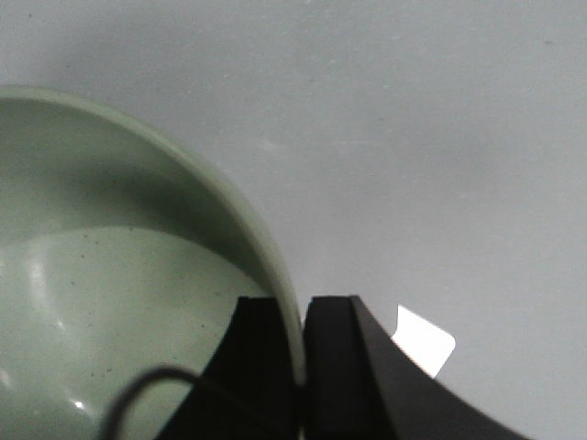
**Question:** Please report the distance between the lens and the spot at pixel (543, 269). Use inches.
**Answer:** 7 in

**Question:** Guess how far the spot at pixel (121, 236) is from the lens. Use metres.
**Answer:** 0.16 m

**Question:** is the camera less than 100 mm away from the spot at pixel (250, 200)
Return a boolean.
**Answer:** false

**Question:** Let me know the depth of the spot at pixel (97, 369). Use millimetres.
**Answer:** 159 mm

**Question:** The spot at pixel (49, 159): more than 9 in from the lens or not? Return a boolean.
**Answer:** false

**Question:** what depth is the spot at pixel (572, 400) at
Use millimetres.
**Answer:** 184 mm

